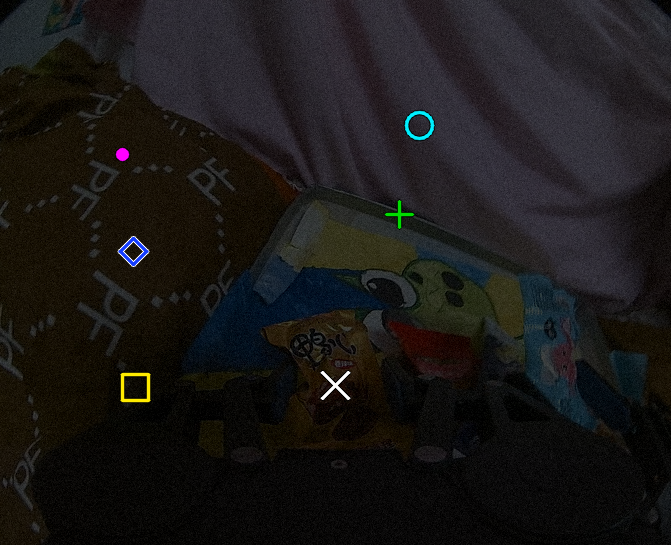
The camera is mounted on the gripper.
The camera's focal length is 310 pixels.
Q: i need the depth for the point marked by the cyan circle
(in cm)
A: roughly 24.4 cm
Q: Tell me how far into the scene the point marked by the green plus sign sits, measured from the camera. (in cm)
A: roughly 28.9 cm
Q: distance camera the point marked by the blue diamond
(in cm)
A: roughly 12.4 cm
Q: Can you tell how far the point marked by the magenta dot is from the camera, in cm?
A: roughly 13.2 cm
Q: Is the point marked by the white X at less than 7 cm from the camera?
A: no
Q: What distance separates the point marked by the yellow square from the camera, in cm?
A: roughly 11.7 cm
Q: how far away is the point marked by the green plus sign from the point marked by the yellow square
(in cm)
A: roughly 25.7 cm
